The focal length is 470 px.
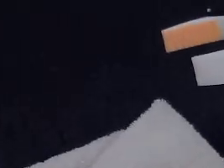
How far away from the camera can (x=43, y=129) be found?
1.050 ft

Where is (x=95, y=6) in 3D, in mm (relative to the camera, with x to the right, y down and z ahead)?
(-15, -76, 442)

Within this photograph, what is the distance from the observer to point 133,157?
0.267 m

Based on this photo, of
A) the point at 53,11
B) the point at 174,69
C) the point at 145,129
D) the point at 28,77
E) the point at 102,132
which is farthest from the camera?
the point at 53,11

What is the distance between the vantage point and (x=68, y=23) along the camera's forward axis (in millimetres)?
415

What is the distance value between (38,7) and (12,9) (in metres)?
0.025

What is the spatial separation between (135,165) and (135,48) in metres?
0.160

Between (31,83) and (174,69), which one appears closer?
(31,83)

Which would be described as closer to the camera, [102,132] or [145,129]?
[145,129]

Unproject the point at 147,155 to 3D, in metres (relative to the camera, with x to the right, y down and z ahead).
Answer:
(0.021, 0.041, 0.268)

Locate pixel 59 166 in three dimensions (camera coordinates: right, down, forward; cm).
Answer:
(-3.2, 5.0, 27.8)

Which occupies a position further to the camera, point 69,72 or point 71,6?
point 71,6

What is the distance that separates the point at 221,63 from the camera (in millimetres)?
212

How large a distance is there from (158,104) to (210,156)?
0.174 feet

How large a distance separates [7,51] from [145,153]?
0.538 ft

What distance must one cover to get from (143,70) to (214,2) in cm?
15.6

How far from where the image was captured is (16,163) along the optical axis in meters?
0.295

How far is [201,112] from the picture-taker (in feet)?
1.173

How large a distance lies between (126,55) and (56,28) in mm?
67

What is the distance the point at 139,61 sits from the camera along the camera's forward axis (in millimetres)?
390

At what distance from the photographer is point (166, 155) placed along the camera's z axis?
10.53 inches

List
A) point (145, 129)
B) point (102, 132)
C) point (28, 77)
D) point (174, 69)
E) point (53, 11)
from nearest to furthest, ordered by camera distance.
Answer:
1. point (145, 129)
2. point (102, 132)
3. point (28, 77)
4. point (174, 69)
5. point (53, 11)

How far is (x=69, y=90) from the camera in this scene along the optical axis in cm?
35.1
